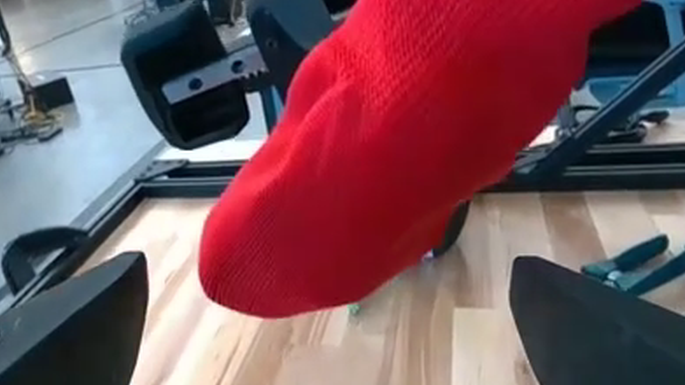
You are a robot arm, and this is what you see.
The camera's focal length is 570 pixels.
1. Need depth of point x=580, y=198 from the camera. Measure in inches. Digits only.
24.9
2. How far does the glove @ x=419, y=98 lie from the point of view of this shot in inches? Digits only.
4.8
3. Of the two, point x=4, y=363 and point x=470, y=165, which one is farther back?
point x=470, y=165
4. Out of point x=661, y=160 and point x=526, y=112, which is closer in?
point x=526, y=112
5. How far away from the viewer does point x=491, y=284 sit in inches? Digits only.
20.6
6. Please give distance of point x=272, y=377 from the glove @ x=419, y=98. Measure in inches. Digits only.
14.7
7. what is distance between point x=580, y=198 and point x=470, y=165
Measure in inches. Digits only.
21.7
8. Not the pixel distance, the real one: how far is point x=4, y=363 from point x=526, y=112 in inches? Digits only.
4.3
